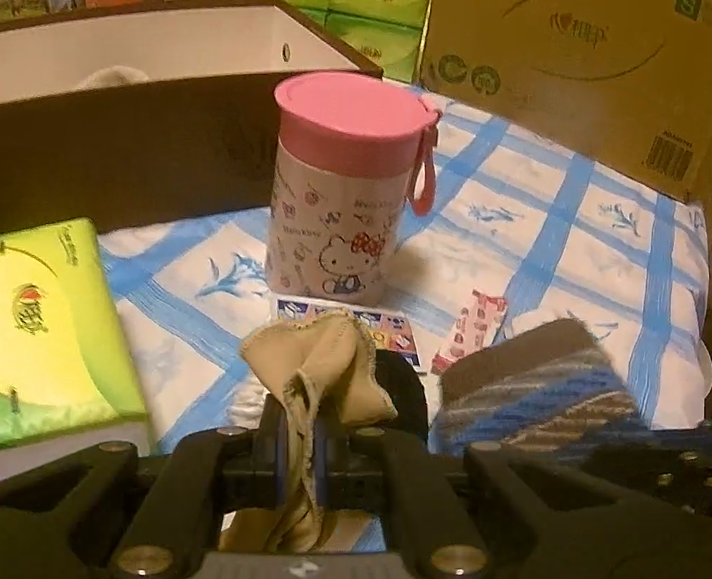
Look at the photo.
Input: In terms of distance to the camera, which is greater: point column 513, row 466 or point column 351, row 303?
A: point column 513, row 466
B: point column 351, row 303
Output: B
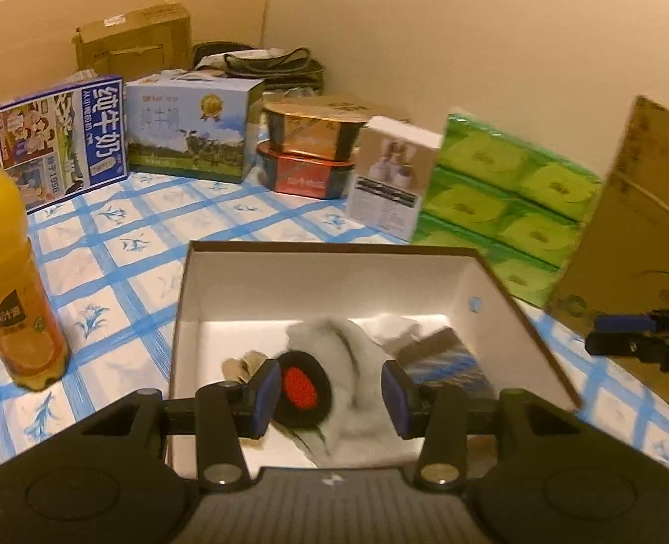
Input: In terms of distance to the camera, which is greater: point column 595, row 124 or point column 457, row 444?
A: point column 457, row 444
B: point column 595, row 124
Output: B
